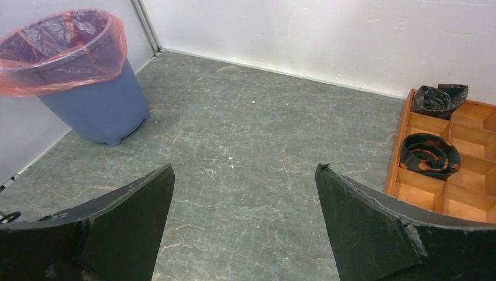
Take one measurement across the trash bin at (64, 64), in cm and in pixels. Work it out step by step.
Actual span ~ 30.0 cm
Edges: (48, 17), (86, 138)
Span in pixels = sqrt((86 - 48)**2 + (138 - 17)**2) = 127 px
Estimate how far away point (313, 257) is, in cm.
45.4
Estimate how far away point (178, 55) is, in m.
0.94
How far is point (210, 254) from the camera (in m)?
0.48
